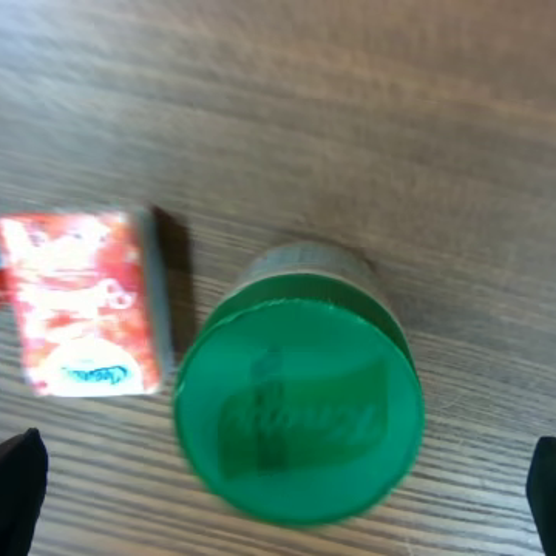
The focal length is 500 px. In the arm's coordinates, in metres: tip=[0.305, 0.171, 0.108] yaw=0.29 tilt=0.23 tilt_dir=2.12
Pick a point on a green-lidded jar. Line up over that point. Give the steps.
Green-lidded jar: at (295, 405)
Spot straight below the gripper: (294, 387)
Gap right in the image ≈ 0.000 m
Gap up in the image ≈ -0.005 m
Image right, in the arm's axes = (cos(yaw), sin(yaw)) = (cos(0.29), sin(0.29)) = (0.958, 0.286)
Image up, in the arm's axes = (-sin(yaw), cos(yaw)) = (-0.286, 0.958)
Move = gap right × image right + gap up × image up = 0.000 × (0.958, 0.286) + (-0.005) × (-0.286, 0.958) = (0.001, -0.005) m
Target = tip + move = (0.305, 0.171) + (0.001, -0.005) = (0.306, 0.166) m
Length of the move = √(0.001² + (-0.005)²) = 0.005 m
Lined up before the move (within 0.02 m)? 0.005 < 0.02, so yes
